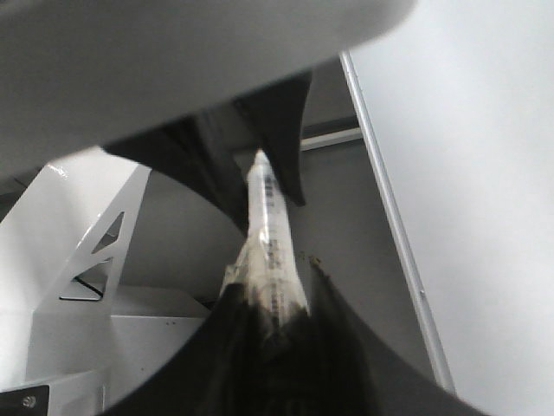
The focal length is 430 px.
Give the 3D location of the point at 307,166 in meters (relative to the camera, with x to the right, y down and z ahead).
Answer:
(0.101, -0.094, 1.286)

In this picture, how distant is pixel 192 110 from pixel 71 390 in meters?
0.412

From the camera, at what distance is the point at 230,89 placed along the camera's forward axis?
7.8 centimetres

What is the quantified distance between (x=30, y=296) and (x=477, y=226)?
430mm

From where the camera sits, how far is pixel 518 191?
32.0cm

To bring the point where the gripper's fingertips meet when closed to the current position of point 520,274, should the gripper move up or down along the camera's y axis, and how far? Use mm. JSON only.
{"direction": "down", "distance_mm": 24}

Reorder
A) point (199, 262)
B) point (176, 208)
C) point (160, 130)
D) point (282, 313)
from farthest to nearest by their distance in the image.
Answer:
point (176, 208) > point (199, 262) > point (160, 130) > point (282, 313)

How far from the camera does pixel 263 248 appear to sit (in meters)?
0.131

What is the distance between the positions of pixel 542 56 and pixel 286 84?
28.1 centimetres

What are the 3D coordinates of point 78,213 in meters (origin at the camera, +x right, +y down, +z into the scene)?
(-0.202, 0.016, 0.443)

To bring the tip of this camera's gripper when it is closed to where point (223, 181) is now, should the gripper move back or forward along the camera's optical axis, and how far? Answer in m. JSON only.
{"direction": "forward", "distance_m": 0.036}

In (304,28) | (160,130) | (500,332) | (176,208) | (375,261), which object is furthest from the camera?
(176,208)

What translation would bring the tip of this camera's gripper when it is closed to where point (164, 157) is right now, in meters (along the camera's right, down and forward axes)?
(-0.037, -0.045, 0.017)

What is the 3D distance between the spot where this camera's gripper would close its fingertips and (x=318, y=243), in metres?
1.069

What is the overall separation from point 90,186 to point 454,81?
1.203 ft

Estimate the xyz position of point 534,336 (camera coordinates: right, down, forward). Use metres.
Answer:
(0.182, 0.097, 0.301)

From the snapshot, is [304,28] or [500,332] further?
[500,332]

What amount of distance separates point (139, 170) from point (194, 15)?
38.8cm

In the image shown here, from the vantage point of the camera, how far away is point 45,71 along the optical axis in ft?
0.232

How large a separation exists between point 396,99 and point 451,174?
4.48 inches

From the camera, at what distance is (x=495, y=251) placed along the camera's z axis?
33.4cm

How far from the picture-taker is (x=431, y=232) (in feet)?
1.296

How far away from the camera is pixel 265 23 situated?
0.222 ft

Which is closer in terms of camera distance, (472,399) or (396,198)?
(472,399)

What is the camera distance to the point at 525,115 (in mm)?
319

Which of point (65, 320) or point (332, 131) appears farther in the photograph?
point (332, 131)

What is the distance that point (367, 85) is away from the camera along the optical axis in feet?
1.635
